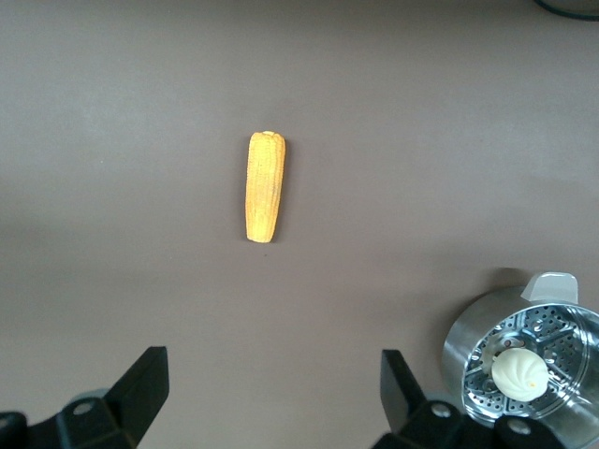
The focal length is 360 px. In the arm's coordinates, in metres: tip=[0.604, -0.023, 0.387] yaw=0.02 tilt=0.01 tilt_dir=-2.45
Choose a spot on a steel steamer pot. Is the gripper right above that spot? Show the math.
Steel steamer pot: pixel (468, 351)
Spot straight below the gripper: (294, 233)
Offset right in the image ≈ 0.244 m
Offset up in the image ≈ -0.161 m
Image right, in the arm's axes = (cos(yaw), sin(yaw)) = (cos(0.02), sin(0.02)) = (1.000, 0.020)
Image up, in the arm's axes = (-sin(yaw), cos(yaw)) = (-0.020, 1.000)
Move = offset right × image right + offset up × image up = 0.244 × (1.000, 0.020) + (-0.161) × (-0.020, 1.000) = (0.247, -0.156) m
New position = tip + move = (0.604, -0.023) + (0.247, -0.156) = (0.851, -0.179) m
Length of the move = √(0.247² + (-0.156)²) = 0.292 m
Lined up (within 0.02 m)? 0.292 ≥ 0.02, so no
